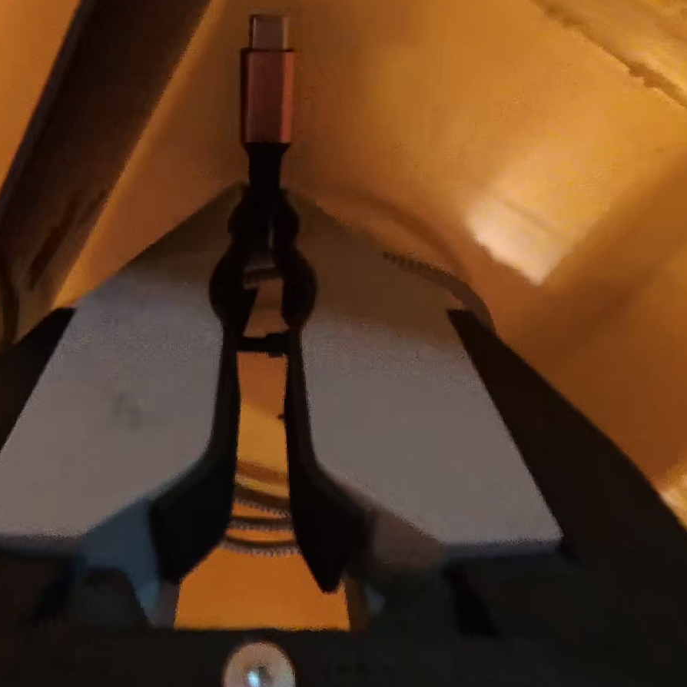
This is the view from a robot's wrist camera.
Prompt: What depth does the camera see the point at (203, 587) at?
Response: ~20.7 centimetres.

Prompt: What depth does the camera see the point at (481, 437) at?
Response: ~8.1 centimetres.

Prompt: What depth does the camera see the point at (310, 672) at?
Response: ~5.5 centimetres.

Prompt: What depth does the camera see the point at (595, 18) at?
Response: ~12.2 centimetres.

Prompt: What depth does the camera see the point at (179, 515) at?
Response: ~7.2 centimetres.

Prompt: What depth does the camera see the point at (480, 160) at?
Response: ~15.5 centimetres.

